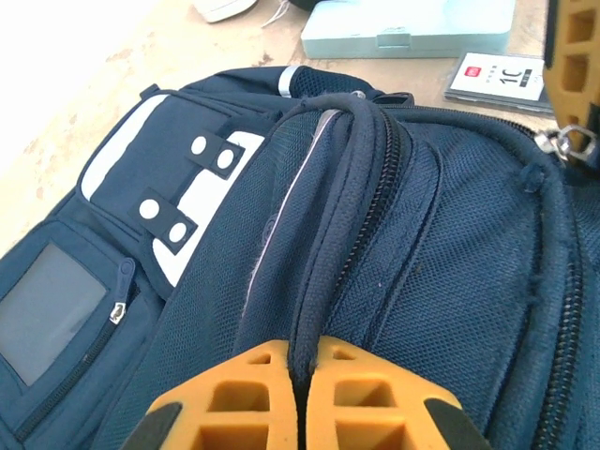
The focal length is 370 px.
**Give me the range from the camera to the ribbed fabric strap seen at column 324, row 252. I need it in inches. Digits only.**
3.4

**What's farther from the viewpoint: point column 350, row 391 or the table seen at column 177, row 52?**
table seen at column 177, row 52

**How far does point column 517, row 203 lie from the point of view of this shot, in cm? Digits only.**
10.4

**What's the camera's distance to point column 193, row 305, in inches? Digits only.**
5.1

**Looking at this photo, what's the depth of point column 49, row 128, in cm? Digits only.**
48.9

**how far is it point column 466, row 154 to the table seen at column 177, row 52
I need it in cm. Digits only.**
47.4

